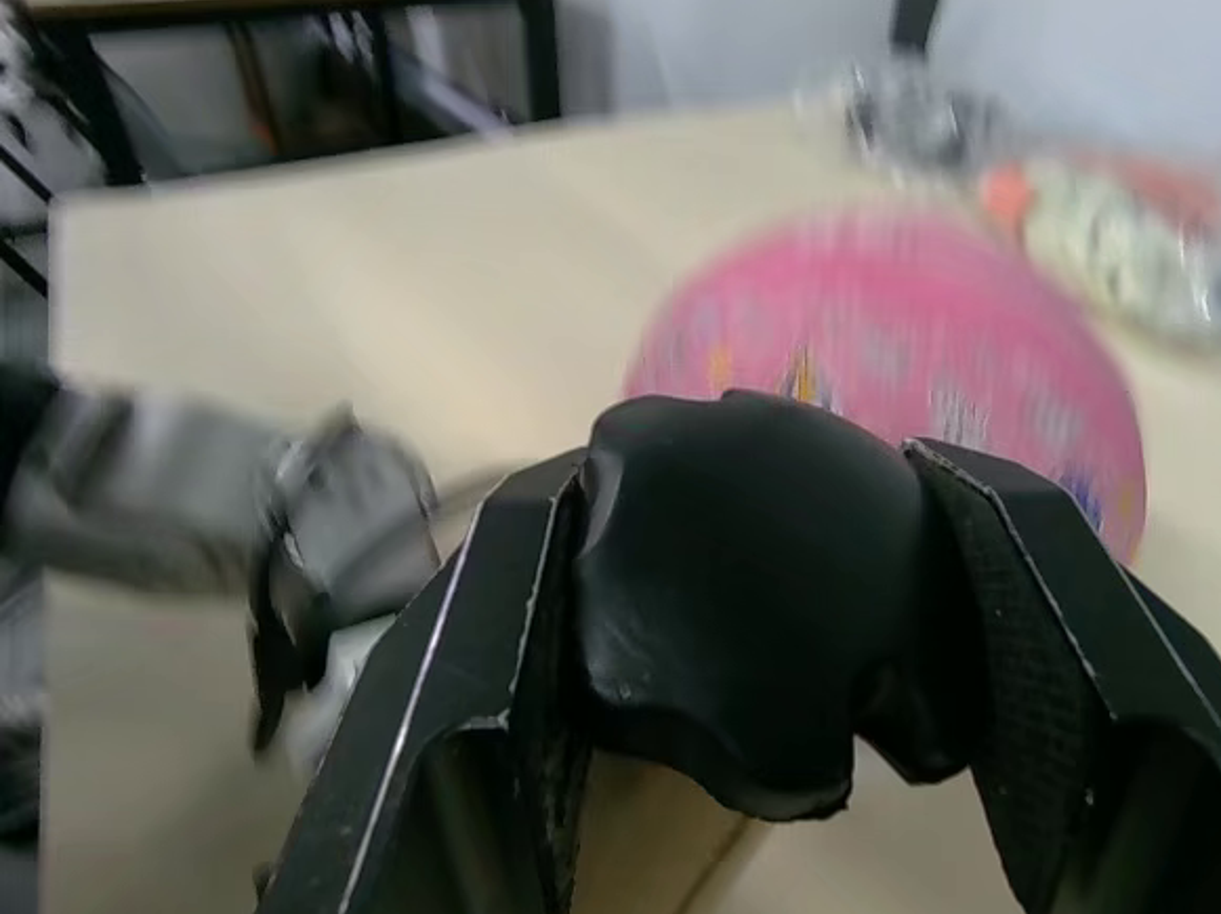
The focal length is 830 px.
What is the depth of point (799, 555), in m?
0.071
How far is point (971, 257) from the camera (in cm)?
24.0
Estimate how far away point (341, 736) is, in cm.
5.8
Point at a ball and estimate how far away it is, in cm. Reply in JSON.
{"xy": [898, 320], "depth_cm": 22.2}
